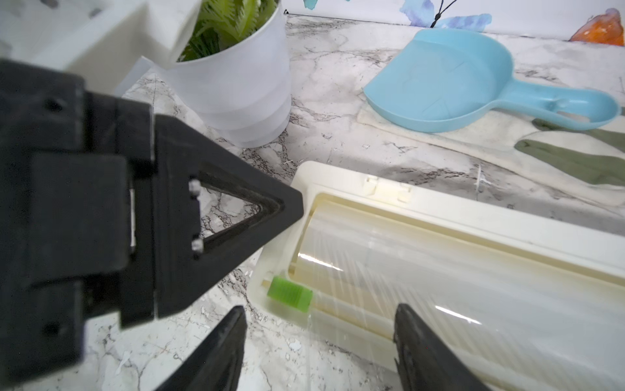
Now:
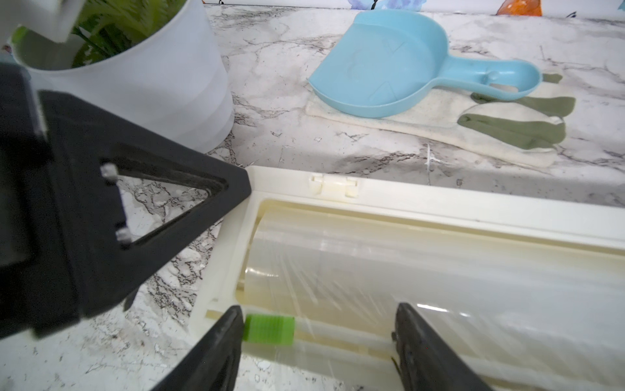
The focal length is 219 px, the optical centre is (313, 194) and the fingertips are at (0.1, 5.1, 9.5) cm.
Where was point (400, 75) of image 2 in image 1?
[456, 94]
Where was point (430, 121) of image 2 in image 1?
[484, 142]
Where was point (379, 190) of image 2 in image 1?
[431, 200]
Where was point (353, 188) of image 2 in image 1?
[405, 194]
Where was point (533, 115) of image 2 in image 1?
[604, 149]
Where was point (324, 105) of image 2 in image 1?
[376, 115]
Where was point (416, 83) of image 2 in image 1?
[474, 103]
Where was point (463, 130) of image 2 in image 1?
[520, 155]
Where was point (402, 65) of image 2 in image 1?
[460, 84]
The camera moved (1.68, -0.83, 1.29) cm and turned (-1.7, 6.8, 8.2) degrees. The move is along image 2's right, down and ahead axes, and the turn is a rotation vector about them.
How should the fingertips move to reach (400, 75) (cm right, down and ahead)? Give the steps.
Match in image 1: (456, 94)
Lens distortion: small
Corrected for the turn = (456, 94) rotated by (1.7, -6.8, -8.2) degrees = (408, 76)
Shift in x = 408 - 400 = 8 px, too small to triangulate
Depth by eye: about 24.9 cm
Right of the camera: about 9.8 cm
Down from the camera: about -12.5 cm
Offset = (right, down, depth) - fingertips = (9.8, -12.5, 24.9) - (0.1, 5.1, 9.5) = (9.7, -17.6, 15.4) cm
Is that point where the fingertips would close? no
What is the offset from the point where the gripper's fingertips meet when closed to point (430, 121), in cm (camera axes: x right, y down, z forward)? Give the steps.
Match in image 1: (484, 142)
Lens distortion: small
Corrected for the turn = (484, 142) rotated by (1.7, -6.8, -8.2) degrees = (438, 119)
Shift in x = 438 - 430 = 8 px, too small to triangulate
Depth by eye: about 22.4 cm
Right of the camera: about 12.0 cm
Down from the camera: about -6.9 cm
Offset = (right, down, depth) - fingertips = (12.0, -6.9, 22.4) - (0.1, 5.1, 9.5) = (11.9, -12.0, 12.9) cm
Is that point where the fingertips would close? no
